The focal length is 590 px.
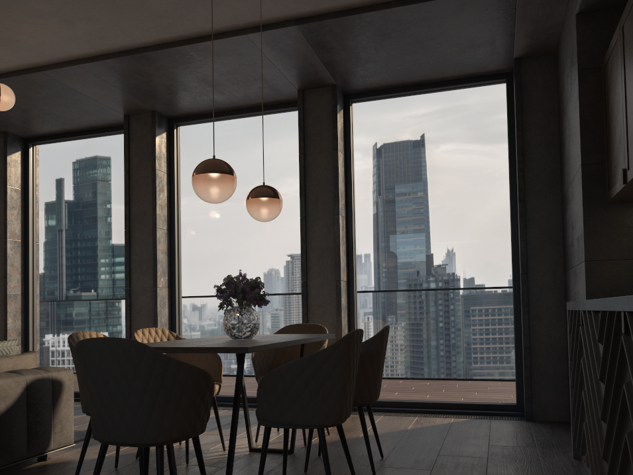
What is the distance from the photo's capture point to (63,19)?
14.2 feet

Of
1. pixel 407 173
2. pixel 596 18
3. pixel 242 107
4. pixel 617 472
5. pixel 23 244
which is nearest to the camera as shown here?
pixel 617 472

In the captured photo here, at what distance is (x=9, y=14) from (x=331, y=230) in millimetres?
2980

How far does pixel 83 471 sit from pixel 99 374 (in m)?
1.40

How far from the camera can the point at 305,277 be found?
5392 millimetres

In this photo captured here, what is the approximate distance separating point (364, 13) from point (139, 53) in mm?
1833

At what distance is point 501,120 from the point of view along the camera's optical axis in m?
5.34

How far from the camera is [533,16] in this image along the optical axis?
438 centimetres

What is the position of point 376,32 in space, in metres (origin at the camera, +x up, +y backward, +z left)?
(1.53, -4.55, -0.45)

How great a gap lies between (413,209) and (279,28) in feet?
6.56

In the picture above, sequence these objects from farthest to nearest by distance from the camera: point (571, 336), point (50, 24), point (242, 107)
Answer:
point (242, 107)
point (50, 24)
point (571, 336)

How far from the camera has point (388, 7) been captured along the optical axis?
4218mm

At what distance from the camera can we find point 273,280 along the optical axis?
5804 mm

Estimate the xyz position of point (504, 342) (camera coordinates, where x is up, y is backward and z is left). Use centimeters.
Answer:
(-92, -509, -164)

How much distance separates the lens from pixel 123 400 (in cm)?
230

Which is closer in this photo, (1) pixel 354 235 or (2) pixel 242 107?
(1) pixel 354 235

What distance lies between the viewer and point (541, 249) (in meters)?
4.85

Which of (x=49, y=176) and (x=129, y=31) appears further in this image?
(x=49, y=176)

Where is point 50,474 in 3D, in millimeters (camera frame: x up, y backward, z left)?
(-1383, -3287, 1558)

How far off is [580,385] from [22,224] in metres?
6.07

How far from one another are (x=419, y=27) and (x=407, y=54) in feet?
1.50

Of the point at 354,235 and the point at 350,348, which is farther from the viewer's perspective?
the point at 354,235

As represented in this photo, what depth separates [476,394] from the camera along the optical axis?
16.8 ft
